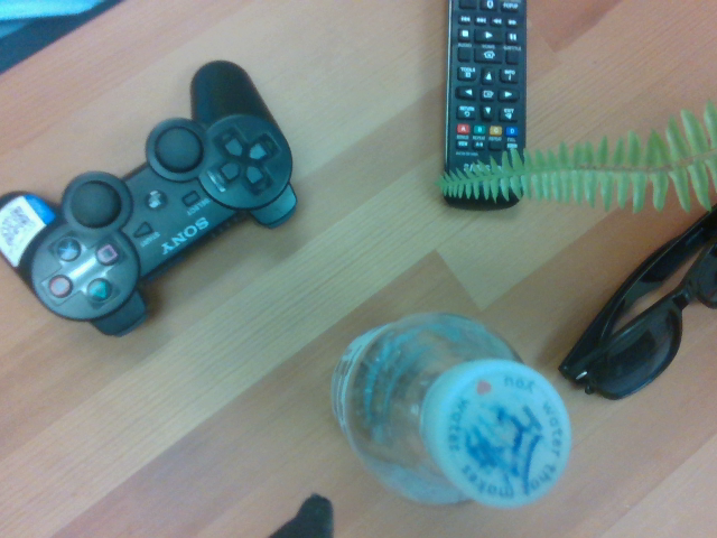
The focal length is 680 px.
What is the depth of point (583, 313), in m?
0.397
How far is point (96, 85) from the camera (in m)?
0.381
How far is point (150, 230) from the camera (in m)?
0.328
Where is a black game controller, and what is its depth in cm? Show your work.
Position in the image: (217, 167)
Edge pixels: (30, 287), (277, 127)
Size in the image = sqrt((277 - 30)**2 + (287 - 127)**2) = 294 px
True size ~ 13.4 cm
Depth = focal length * true size / size in the image = 680 * 13.4 / 294 = 31.0 cm
